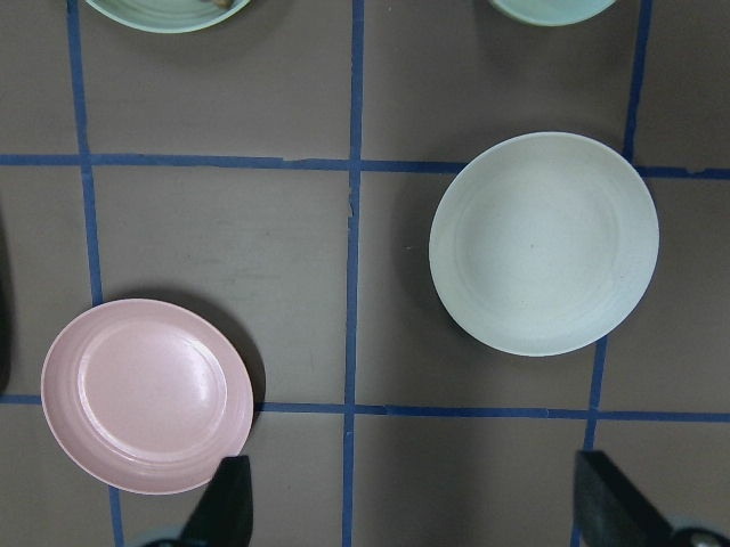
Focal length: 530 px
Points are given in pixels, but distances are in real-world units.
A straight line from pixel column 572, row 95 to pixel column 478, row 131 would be 3.1 inches long.
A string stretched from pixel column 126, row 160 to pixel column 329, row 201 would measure 7.0 inches.
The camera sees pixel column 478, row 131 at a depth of 17.3 inches.
